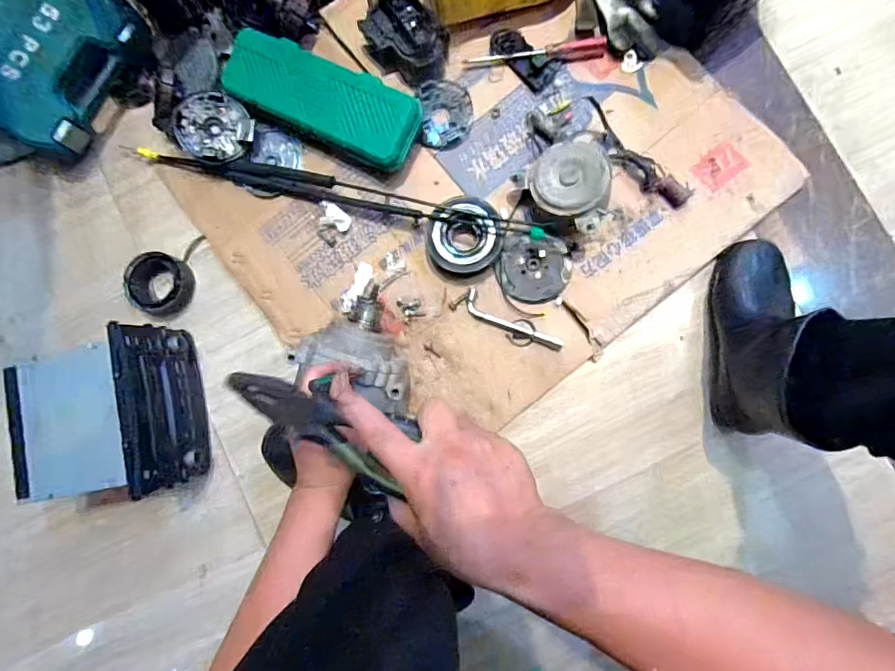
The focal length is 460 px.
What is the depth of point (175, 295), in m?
0.652
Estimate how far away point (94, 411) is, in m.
0.544
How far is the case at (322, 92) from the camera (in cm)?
63.8
